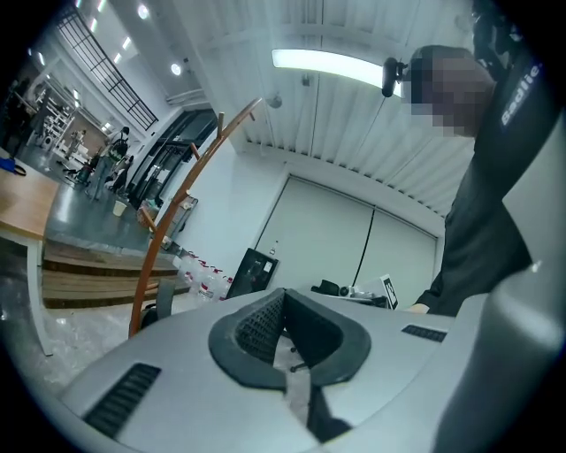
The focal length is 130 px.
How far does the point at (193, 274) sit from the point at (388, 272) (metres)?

3.476 m

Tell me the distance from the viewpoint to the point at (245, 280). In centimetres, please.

149.6 cm

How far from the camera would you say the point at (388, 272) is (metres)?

2.073 m

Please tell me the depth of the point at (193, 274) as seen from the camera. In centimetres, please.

187.8 cm

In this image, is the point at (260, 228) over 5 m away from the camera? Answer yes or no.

no

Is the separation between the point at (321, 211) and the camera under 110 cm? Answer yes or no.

no

